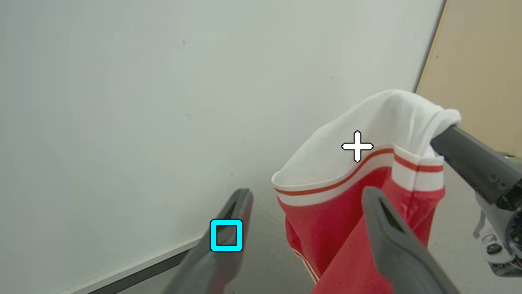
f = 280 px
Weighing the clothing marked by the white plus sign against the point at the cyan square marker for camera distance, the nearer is the point at the cyan square marker.
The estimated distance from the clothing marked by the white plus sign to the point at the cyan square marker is 120 mm.
